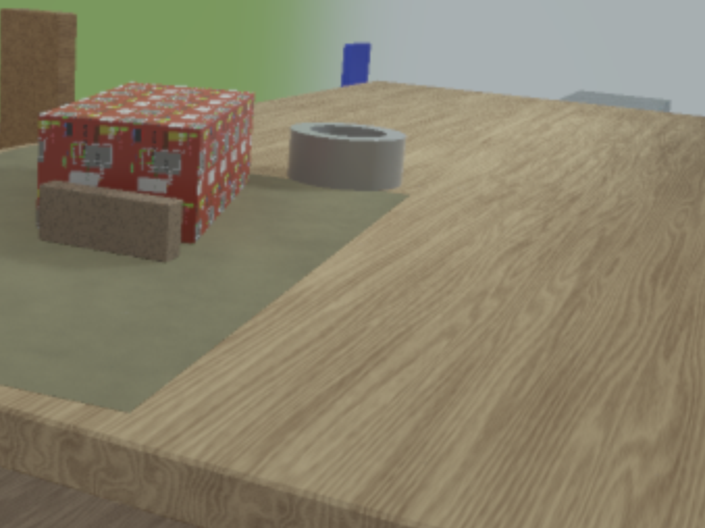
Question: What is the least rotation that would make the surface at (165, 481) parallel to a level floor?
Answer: 90 degrees

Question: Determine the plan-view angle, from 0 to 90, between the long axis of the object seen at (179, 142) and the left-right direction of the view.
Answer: 86 degrees

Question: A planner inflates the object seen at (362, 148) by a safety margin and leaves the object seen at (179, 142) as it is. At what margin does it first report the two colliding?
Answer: 48 millimetres

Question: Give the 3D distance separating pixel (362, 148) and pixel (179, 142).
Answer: 286 millimetres

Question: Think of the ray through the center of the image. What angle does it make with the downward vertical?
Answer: 75 degrees

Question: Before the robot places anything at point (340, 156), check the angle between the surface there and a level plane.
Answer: 90 degrees

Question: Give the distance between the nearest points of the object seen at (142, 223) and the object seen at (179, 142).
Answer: 12 millimetres

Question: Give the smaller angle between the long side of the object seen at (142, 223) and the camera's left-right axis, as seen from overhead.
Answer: 18 degrees

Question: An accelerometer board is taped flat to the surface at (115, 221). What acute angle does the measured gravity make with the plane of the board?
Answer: 0 degrees

